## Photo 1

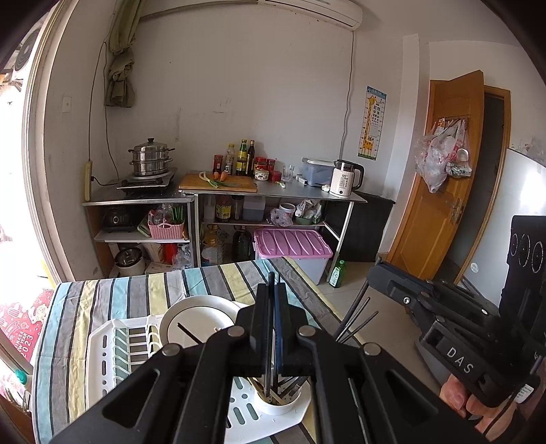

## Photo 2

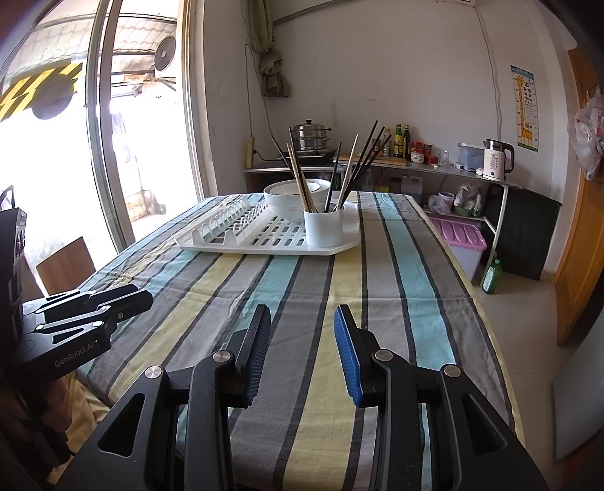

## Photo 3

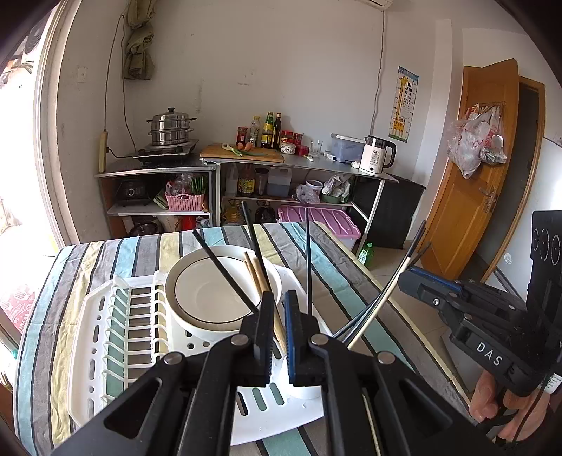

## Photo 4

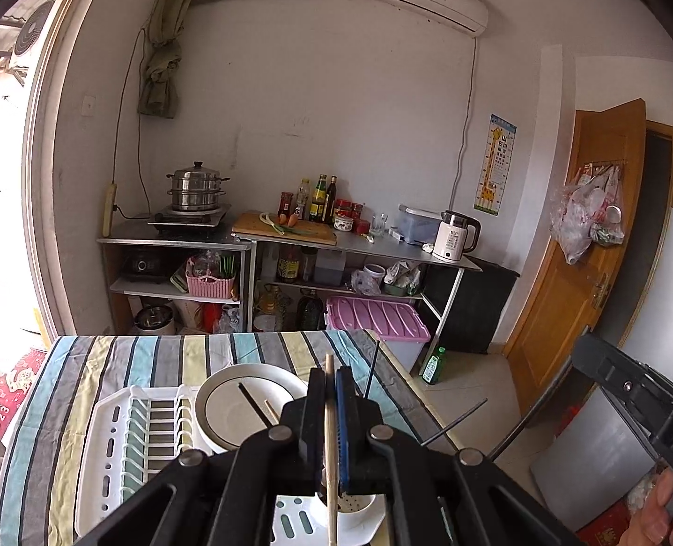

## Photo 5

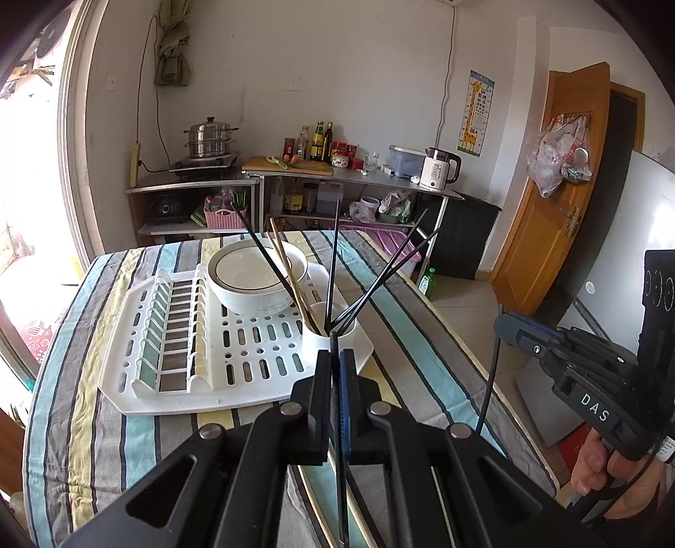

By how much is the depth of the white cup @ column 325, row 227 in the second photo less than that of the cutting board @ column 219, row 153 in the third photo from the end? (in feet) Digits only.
2.1
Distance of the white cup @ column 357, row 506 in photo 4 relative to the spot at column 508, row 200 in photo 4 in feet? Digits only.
6.9
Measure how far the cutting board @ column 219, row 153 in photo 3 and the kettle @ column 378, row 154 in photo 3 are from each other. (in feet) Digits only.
3.0
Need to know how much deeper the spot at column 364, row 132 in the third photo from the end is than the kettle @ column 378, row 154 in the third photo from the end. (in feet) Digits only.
1.1
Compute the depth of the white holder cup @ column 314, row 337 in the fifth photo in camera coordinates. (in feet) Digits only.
1.0
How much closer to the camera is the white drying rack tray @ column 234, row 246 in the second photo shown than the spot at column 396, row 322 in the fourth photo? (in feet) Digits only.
3.5
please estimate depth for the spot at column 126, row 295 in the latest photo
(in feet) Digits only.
1.2
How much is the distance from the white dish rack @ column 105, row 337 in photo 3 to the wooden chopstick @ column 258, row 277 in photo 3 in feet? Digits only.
0.9
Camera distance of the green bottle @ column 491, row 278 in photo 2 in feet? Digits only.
3.7
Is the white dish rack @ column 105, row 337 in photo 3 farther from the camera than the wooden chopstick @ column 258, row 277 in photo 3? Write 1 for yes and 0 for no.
1
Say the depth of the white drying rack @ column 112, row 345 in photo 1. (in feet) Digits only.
0.9
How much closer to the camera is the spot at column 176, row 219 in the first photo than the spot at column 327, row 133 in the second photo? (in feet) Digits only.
1.7
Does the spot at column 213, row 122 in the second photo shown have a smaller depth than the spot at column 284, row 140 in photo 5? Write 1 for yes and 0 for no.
1
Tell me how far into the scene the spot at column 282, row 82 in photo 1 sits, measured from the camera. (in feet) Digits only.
4.1
